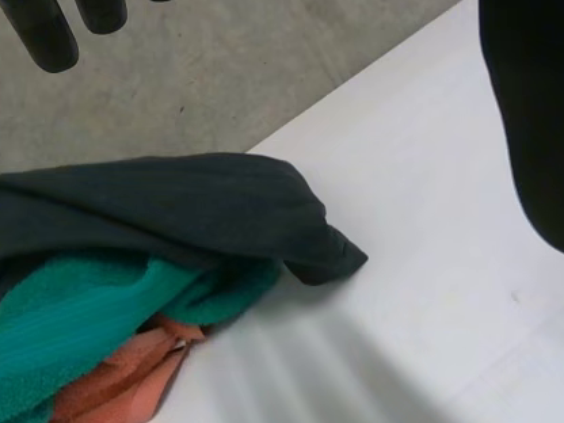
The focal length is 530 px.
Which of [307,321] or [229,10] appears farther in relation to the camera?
[229,10]

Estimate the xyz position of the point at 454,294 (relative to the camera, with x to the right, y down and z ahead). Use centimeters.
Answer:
(9.3, 4.5, 29.1)

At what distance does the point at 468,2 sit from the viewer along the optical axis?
0.753m

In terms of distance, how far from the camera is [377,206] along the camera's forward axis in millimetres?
408

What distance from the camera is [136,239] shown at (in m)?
0.339

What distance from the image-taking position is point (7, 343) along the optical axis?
31.4 cm

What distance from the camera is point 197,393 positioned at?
1.113ft

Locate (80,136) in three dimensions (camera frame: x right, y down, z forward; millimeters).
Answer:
(-262, -98, 678)

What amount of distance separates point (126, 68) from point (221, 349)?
44.4 centimetres

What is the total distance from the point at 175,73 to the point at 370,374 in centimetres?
52.6

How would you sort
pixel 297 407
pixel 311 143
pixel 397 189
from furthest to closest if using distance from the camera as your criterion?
pixel 311 143, pixel 397 189, pixel 297 407

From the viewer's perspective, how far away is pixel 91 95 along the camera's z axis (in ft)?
2.191

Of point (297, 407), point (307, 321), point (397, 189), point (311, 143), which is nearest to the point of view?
point (297, 407)

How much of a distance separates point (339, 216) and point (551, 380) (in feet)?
0.733

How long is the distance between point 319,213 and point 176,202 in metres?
0.092

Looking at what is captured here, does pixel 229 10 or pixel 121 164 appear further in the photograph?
pixel 229 10

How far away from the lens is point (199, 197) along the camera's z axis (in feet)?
1.146

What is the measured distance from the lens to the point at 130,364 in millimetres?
336

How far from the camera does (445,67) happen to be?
577 mm

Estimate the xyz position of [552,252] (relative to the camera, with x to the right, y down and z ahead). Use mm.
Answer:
(139, 21, 278)

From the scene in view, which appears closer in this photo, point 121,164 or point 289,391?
point 289,391

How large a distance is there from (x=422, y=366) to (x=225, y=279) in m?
0.162

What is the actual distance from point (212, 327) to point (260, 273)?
0.053 meters
